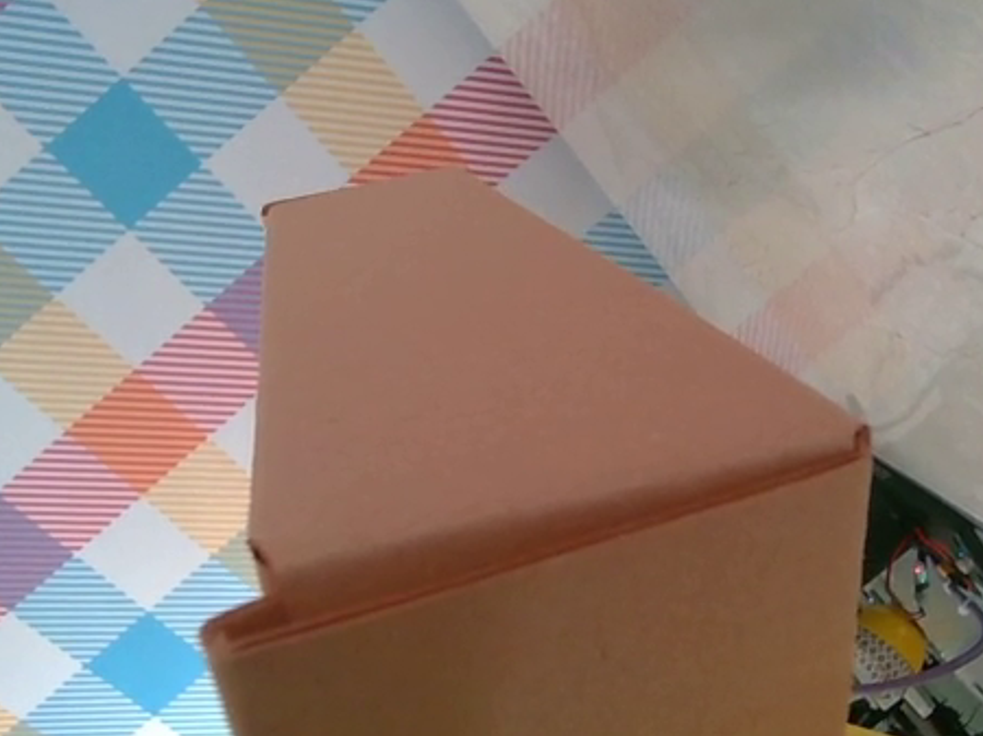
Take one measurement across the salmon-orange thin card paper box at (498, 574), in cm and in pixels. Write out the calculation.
True size: about 4.0 cm
Edges: (255, 552), (853, 608)
Apparent size = sqrt((853 - 255)^2 + (608 - 552)^2) = 601 px
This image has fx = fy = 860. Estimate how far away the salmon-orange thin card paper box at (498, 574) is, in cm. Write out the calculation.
Distance from the camera = focal length * true size / apparent size = 860 * 4.0 / 601 = 5.7 cm
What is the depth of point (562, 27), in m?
0.473
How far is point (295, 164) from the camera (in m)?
0.742
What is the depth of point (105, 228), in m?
0.726
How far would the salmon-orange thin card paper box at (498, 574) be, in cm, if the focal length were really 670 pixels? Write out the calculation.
Distance from the camera = focal length * true size / apparent size = 670 * 4.0 / 601 = 4.5 cm
